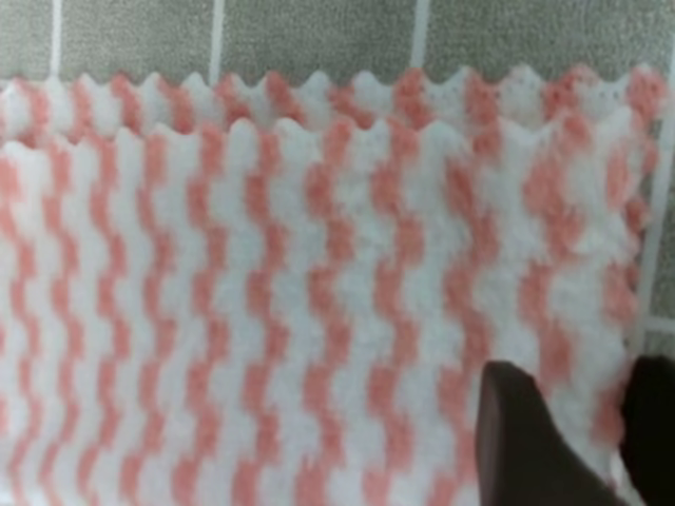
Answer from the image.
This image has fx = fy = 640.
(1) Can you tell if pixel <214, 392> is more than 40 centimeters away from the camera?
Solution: No.
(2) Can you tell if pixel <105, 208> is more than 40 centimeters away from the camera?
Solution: No.
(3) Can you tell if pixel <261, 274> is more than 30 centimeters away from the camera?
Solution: No.
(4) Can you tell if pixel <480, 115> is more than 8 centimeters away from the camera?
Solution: Yes.
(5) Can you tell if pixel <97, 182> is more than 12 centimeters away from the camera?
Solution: Yes.
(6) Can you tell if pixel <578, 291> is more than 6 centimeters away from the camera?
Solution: Yes.
